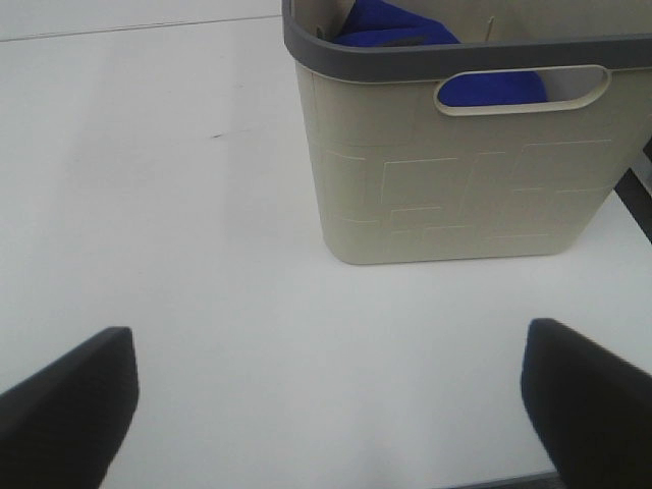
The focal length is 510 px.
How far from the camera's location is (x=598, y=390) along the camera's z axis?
92 mm

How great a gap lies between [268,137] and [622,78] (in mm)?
345

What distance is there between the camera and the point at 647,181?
49.4cm

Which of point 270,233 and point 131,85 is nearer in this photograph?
point 270,233

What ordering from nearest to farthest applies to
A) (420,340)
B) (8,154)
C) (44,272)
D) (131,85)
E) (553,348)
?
(553,348), (420,340), (44,272), (8,154), (131,85)

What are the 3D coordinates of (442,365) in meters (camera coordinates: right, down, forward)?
(0.085, 0.101, 0.372)

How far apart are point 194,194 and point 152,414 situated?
8.24 inches

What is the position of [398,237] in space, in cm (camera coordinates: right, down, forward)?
(5.6, 0.8, 39.0)

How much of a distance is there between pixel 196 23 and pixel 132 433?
541 mm

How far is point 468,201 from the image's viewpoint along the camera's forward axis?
1.167 feet

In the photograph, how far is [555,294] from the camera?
1.339 feet

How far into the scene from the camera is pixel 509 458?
33.0 centimetres

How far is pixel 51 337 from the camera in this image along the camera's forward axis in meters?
0.395

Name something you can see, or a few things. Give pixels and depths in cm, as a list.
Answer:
- blue cloth [408, 31]: 57.7 cm

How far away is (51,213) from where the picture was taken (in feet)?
1.564

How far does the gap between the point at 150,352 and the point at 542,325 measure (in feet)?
1.091

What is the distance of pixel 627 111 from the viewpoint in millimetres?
293

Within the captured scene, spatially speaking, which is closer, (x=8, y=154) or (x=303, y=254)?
(x=303, y=254)
